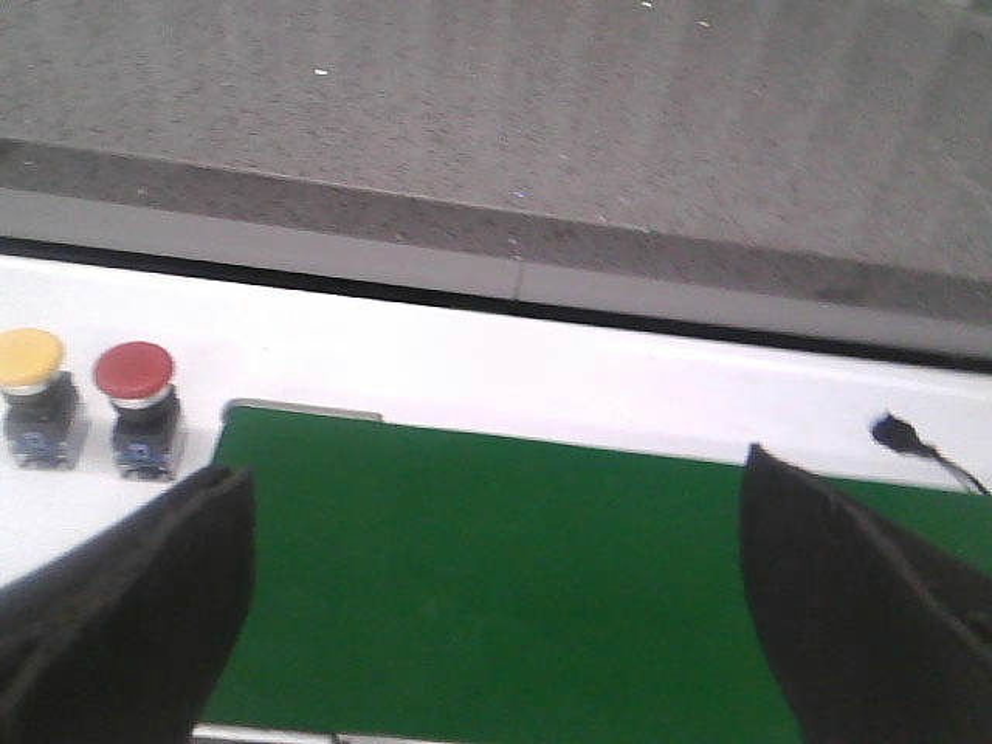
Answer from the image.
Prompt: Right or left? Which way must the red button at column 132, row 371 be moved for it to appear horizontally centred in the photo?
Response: right

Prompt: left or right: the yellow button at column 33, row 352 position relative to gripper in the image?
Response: left

